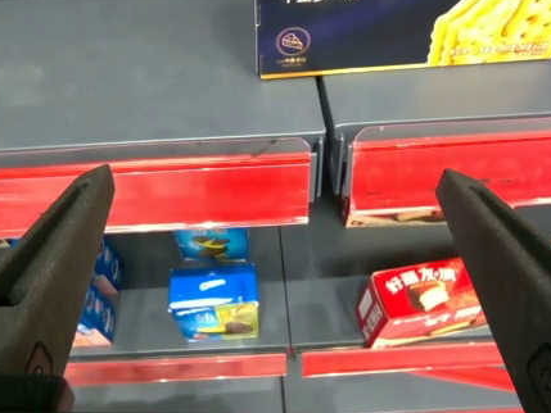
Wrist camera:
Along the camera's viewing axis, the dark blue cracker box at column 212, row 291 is 45.3cm out.
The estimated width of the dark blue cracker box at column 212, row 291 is 9.5cm.
